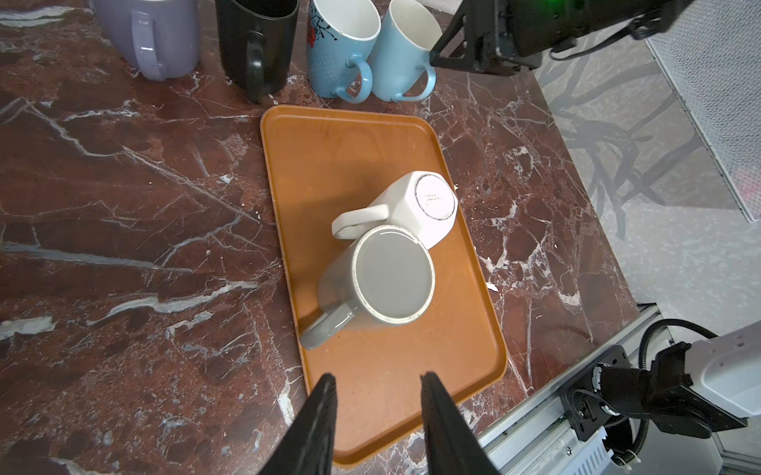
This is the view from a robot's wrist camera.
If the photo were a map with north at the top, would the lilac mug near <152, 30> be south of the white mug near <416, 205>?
No
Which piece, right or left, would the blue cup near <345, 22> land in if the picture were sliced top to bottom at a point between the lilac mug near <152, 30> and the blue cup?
Right
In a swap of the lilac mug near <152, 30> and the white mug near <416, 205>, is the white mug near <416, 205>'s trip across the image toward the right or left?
Left
